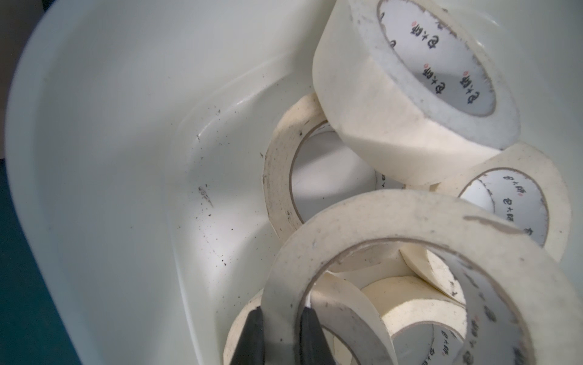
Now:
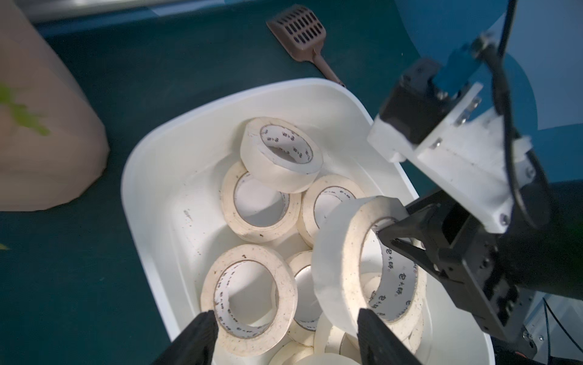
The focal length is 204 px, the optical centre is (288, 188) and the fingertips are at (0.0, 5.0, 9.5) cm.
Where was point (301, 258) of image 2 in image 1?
[407, 309]
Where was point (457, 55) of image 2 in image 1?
out of view
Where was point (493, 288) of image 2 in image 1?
out of view
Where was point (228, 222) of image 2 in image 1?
[277, 229]
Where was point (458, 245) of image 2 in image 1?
out of view
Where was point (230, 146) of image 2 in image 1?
[293, 57]
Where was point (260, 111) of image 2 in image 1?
out of view
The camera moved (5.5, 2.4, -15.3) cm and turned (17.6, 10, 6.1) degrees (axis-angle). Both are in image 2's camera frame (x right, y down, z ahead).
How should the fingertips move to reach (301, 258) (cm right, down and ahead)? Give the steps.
Same point in image 1: (407, 309)
Lens distortion: small
Corrected for the turn = (407, 309) rotated by (-17.6, -10, -6.1) degrees = (403, 381)
Parallax in y = 381 − 258 = 123 px
Pixels from centre = 381 − 188 = 193 px
Depth = (focal length × move down − pixels from centre × move ahead) / parallax = (204 × 2.4 − 193 × (-15.3)) / 123 = (489.6 − (-2952.9)) / 123 = 3442.5 / 123 = 28.0 cm
Right of the camera ≈ 1.7 cm
Down from the camera ≈ 8.9 cm
From the fingertips = (right, down, depth) − fingertips = (1.7, 8.9, 28.0) − (0.0, 5.0, 9.5) = (1.7, 3.9, 18.5) cm
Between the fingers? no
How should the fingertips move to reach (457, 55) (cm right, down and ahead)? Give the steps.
Same point in image 1: out of view, so can't triangulate
Depth ≈ 10.7 cm
Right of the camera ≈ 8.9 cm
Down from the camera ≈ -6.6 cm
From the fingertips = (right, down, depth) − fingertips = (8.9, -6.6, 10.7) − (0.0, 5.0, 9.5) = (8.9, -11.6, 1.2) cm
Between the fingers? no
